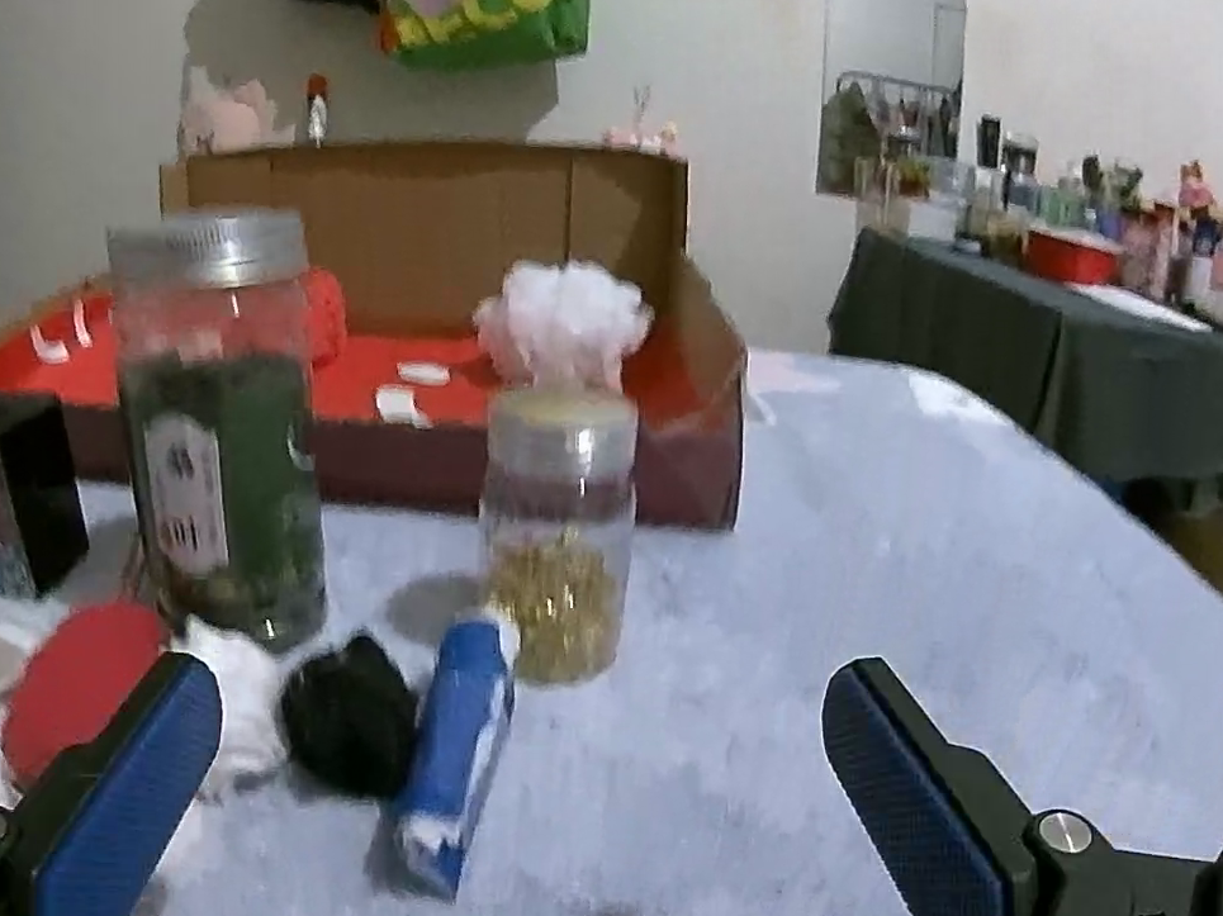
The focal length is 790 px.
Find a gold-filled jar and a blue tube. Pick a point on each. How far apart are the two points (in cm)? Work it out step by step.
Gold-filled jar: pixel (562, 452), depth ≈ 19.5 cm
Blue tube: pixel (463, 721), depth ≈ 16.9 cm
Offset in the image plane ≈ 6.5 cm
Depth offset = 19.5 - 16.9 = 2.6 cm
Straight-line distance = √(offset in the image plane² + depth offset²) = √(6.5² + 2.6²) = 7.0 cm
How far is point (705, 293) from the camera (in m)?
0.37
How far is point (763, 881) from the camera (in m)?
0.15
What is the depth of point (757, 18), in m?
1.20
